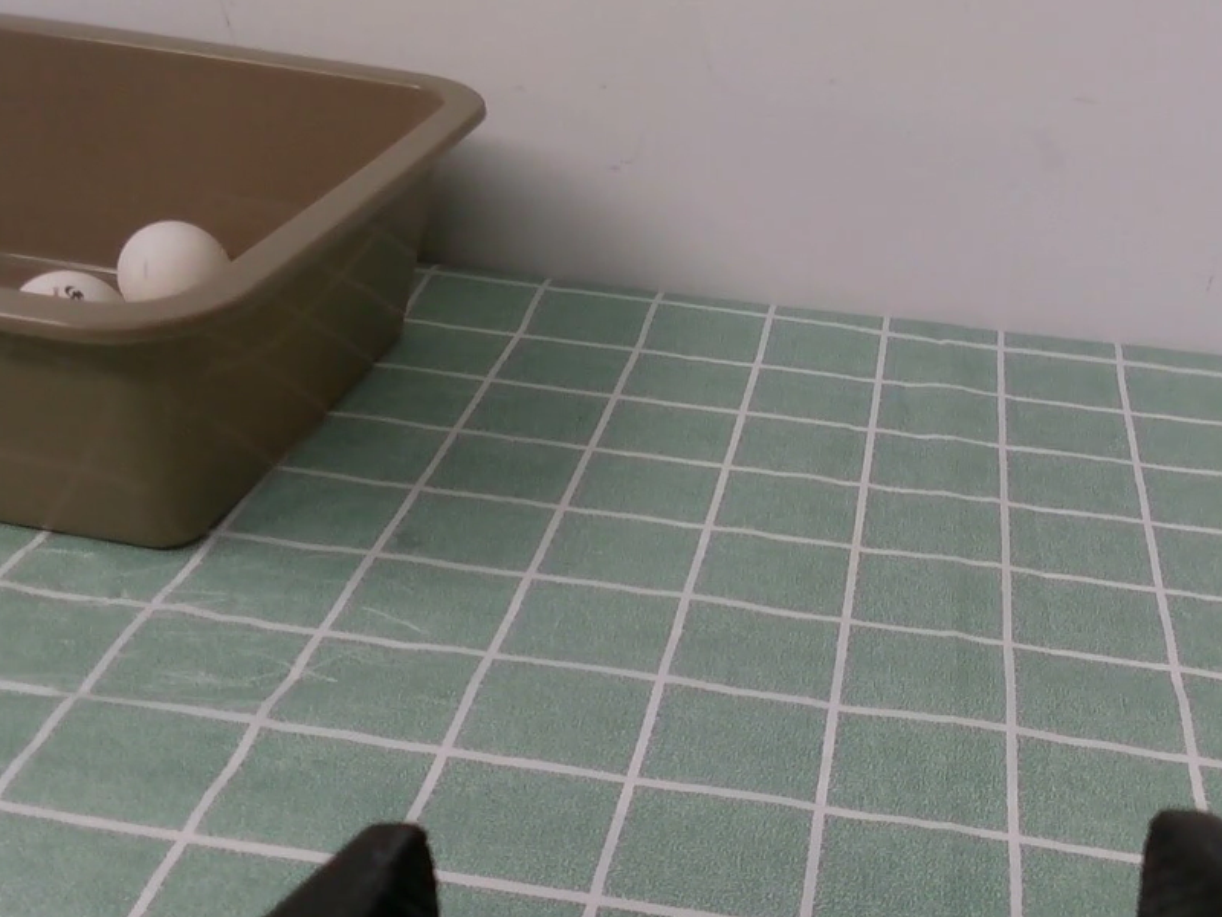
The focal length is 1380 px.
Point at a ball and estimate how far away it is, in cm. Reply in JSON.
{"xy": [170, 257], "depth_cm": 50.0}
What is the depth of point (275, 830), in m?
0.33
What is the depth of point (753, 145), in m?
0.56
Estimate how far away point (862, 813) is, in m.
0.34
